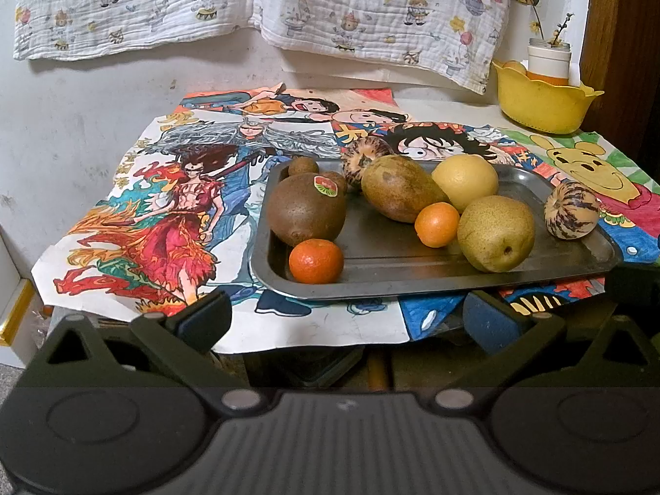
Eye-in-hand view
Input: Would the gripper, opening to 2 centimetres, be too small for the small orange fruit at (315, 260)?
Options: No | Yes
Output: Yes
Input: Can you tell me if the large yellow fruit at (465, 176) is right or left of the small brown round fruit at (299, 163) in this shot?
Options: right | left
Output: right
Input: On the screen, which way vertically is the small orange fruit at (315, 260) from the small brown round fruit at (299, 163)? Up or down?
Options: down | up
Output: down
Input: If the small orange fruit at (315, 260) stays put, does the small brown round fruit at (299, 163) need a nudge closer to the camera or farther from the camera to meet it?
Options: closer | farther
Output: closer
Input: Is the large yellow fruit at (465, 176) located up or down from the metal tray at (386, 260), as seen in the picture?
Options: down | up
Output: up
